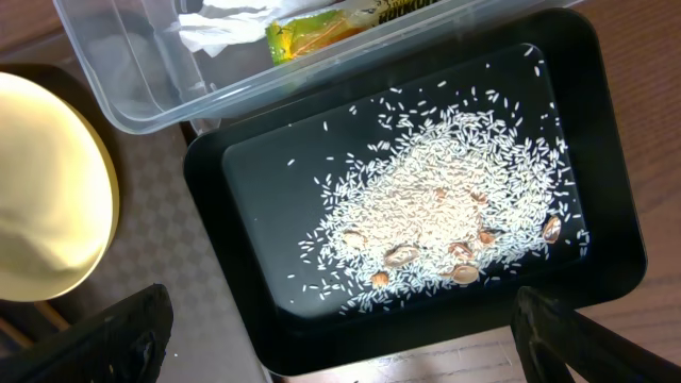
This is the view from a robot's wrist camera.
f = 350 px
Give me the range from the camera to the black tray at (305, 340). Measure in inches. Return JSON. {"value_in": 11.3}
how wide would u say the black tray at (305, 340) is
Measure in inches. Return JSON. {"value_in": 10.8}
